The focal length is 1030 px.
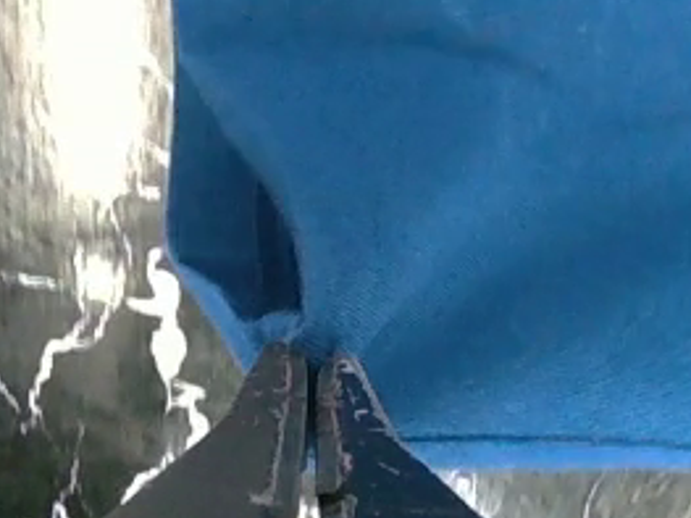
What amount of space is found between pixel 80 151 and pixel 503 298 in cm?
10.3

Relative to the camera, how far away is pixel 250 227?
0.692 feet

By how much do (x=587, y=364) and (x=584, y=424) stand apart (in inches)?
0.61

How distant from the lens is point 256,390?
12.2cm

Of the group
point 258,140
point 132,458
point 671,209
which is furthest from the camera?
point 132,458

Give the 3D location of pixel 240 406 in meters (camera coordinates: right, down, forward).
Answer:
(-0.012, 0.016, 0.115)

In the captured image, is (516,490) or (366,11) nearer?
(366,11)

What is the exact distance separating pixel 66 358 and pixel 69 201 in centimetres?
4.4

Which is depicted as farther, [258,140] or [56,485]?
[56,485]

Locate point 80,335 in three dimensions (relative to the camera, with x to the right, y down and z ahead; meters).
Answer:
(-0.067, 0.019, 0.260)

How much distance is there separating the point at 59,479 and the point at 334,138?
0.436 feet

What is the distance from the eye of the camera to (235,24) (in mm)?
217

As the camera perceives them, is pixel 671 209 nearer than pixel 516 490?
Yes

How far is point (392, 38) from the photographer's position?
219mm

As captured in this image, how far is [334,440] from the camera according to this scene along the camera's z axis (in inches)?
4.12

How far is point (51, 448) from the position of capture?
0.275 meters

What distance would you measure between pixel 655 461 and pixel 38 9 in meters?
0.179

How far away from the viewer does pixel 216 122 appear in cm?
21.6

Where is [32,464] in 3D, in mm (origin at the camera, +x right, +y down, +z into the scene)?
(-85, 56, 277)

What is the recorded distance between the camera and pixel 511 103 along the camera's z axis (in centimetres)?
22.1

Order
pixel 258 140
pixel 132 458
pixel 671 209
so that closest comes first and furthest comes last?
pixel 258 140 → pixel 671 209 → pixel 132 458

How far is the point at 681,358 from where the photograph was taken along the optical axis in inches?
9.29

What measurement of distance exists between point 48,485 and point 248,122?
5.06 inches
